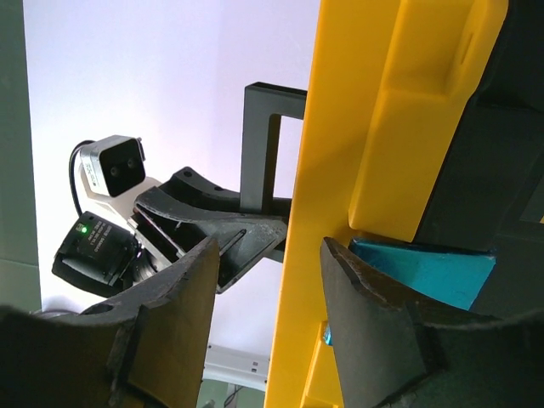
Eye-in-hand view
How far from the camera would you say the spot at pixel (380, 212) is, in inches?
roughly 5.2 inches
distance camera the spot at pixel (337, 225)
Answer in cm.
roughly 14.7 centimetres
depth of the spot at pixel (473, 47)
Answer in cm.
roughly 9.9 centimetres
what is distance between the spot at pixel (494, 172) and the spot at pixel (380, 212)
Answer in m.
roughly 0.043 metres
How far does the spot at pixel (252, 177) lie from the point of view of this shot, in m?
roughly 0.255 metres
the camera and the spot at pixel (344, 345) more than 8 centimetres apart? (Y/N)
Y
